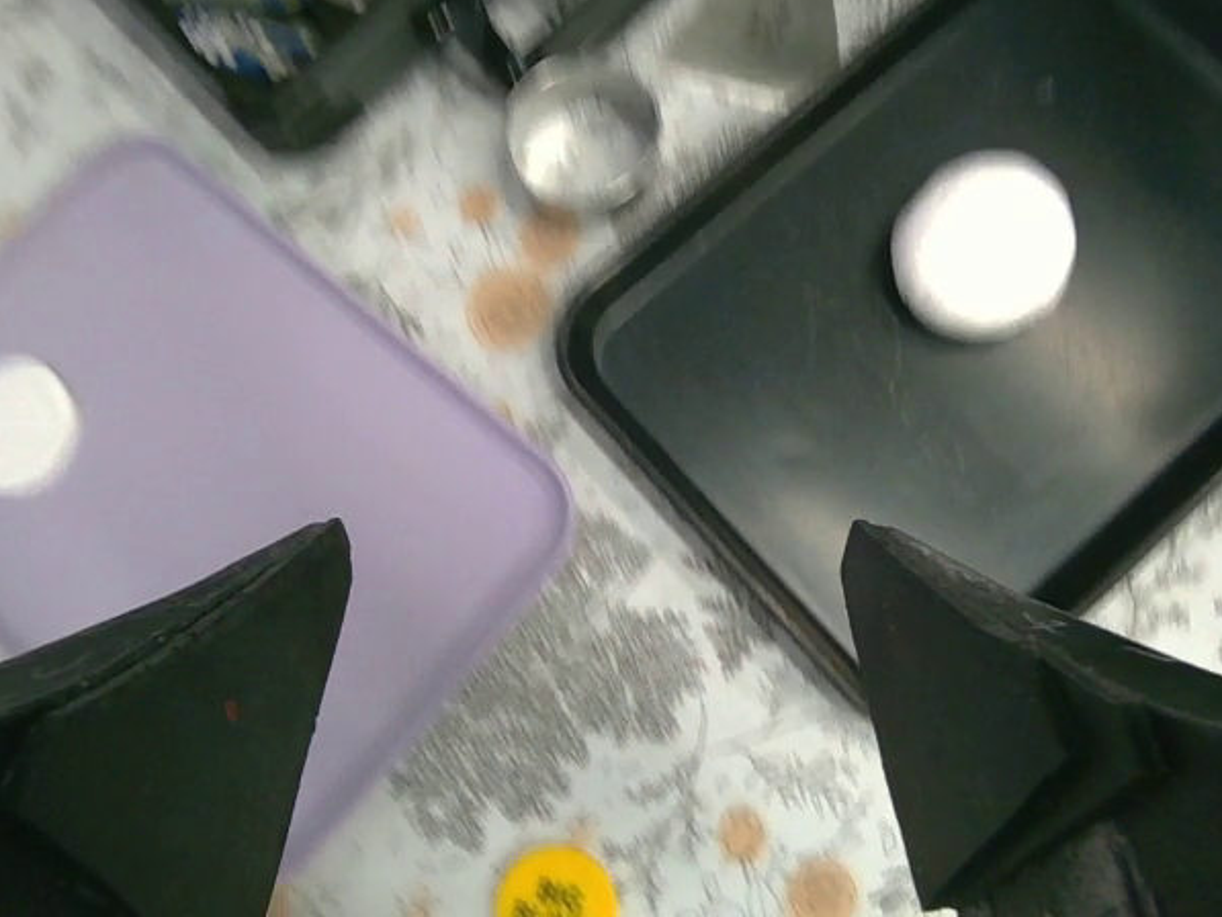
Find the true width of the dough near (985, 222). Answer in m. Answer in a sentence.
In reality, the dough near (985, 222) is 0.077 metres wide.
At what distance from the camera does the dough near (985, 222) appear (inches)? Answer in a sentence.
The z-distance from the camera to the dough near (985, 222) is 14.7 inches.
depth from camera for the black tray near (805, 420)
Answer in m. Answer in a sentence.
Relative to the camera, the black tray near (805, 420) sits at a depth of 0.389 metres.
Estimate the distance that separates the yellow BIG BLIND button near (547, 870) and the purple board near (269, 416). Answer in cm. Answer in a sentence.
The direct distance between the yellow BIG BLIND button near (547, 870) and the purple board near (269, 416) works out to 23.4 centimetres.
